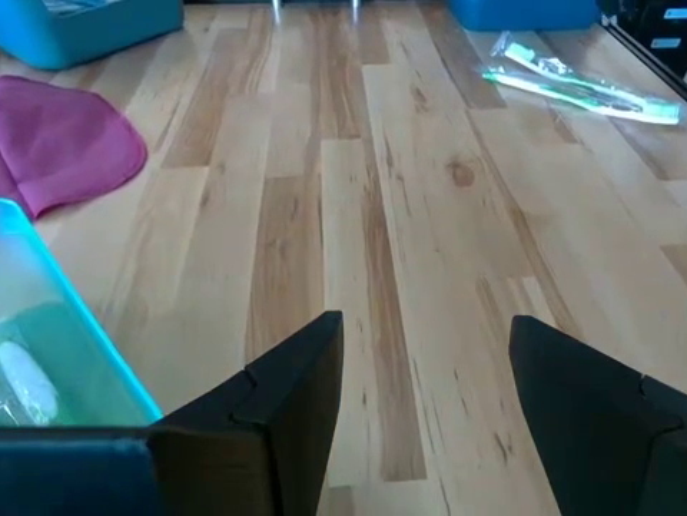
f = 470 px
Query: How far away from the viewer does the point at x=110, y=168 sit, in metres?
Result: 0.378 m.
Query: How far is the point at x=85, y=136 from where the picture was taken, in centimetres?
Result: 40.5 cm.
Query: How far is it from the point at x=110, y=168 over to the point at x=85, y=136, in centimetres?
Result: 5.3 cm.
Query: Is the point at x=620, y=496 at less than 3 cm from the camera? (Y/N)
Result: N.
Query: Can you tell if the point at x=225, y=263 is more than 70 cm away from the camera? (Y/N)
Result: N.
